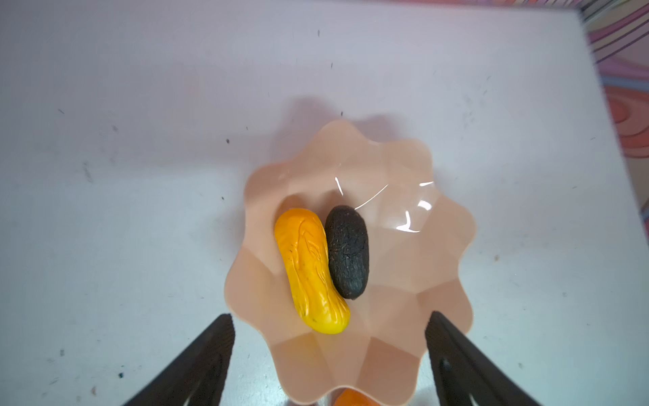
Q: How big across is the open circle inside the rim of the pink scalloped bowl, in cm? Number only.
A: 23.4
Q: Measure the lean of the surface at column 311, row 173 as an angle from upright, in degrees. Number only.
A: 47
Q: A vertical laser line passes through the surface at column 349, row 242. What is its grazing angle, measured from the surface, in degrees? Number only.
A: 85
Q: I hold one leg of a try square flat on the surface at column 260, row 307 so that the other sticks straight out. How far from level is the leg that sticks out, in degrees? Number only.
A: 41
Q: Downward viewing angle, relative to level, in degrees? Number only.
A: 77
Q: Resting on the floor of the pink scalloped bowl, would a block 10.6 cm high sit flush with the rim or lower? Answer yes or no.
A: no
